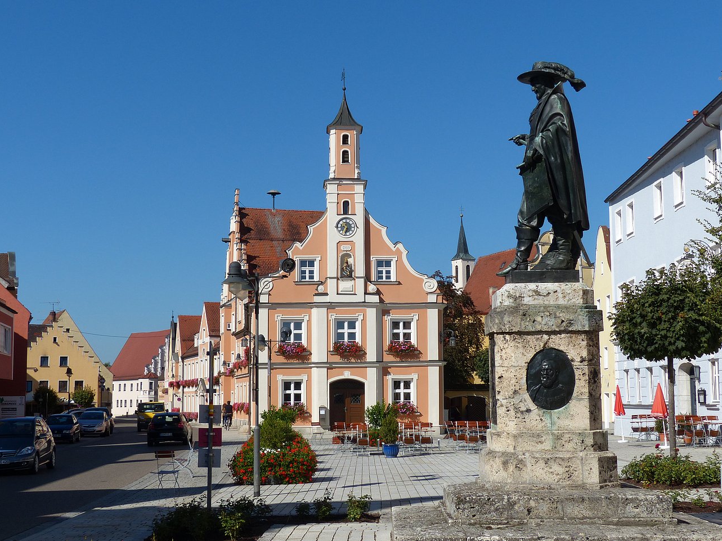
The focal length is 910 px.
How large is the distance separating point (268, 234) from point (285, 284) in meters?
9.99

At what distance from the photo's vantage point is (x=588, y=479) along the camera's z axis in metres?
9.33

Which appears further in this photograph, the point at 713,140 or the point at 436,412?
the point at 436,412

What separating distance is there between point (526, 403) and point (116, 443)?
3505 centimetres

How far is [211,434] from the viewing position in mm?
14198

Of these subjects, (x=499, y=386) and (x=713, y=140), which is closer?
(x=499, y=386)

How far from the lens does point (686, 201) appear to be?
29.4 m

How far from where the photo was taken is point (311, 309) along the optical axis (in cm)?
4363

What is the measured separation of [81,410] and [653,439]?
1367 inches

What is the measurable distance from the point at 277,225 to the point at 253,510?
42.0m

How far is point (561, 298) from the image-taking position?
9.94 meters

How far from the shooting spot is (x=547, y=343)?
382 inches

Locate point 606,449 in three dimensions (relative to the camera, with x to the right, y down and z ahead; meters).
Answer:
(2.62, 1.92, 9.71)

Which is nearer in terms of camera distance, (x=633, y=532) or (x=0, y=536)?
(x=633, y=532)

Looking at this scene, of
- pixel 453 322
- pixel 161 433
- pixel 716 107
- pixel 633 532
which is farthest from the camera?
pixel 453 322

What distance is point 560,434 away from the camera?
952 centimetres

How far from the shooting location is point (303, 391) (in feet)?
141

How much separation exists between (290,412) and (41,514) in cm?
1636

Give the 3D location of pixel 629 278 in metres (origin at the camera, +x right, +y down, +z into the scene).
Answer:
(10.77, 0.33, 36.39)

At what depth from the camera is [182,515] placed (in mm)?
11410

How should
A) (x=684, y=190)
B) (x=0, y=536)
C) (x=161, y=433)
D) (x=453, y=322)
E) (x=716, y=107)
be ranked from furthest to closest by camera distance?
(x=453, y=322) → (x=161, y=433) → (x=684, y=190) → (x=716, y=107) → (x=0, y=536)

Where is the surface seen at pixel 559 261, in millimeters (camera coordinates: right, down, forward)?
(2247, -99, 10303)

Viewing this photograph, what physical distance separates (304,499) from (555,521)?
758 centimetres
